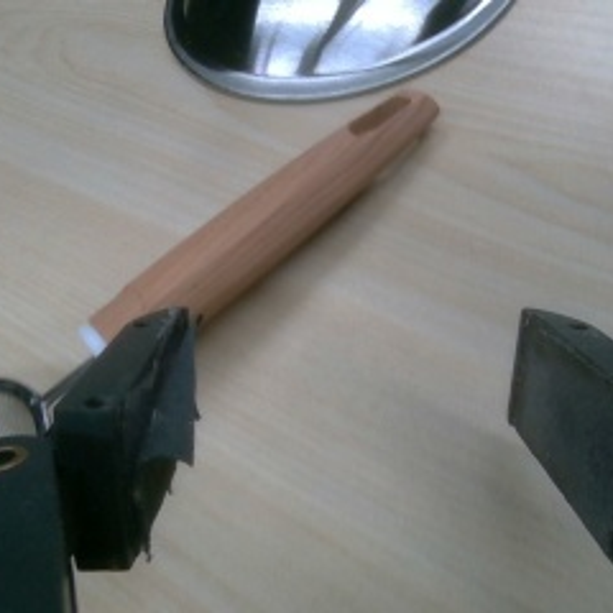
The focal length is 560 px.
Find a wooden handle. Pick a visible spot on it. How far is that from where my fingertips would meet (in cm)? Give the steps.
Where the fingertips would meet: pixel (344, 338), depth: about 11.2 cm
Wooden handle: pixel (228, 254), depth: about 14.3 cm
Ahead = object depth - fingertip depth = 14.3 - 11.2 = 3.1 cm
Right of the fingertips: about -2.7 cm
Down from the fingertips: about -2.0 cm
Total distance = sqrt(ahead^2 + right^2 + down^2) = sqrt(3.1^2 + (-2.7)^2 + (-2.0)^2) = 4.6 cm
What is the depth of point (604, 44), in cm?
17.3
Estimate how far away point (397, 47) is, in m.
0.188
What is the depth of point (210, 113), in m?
0.200
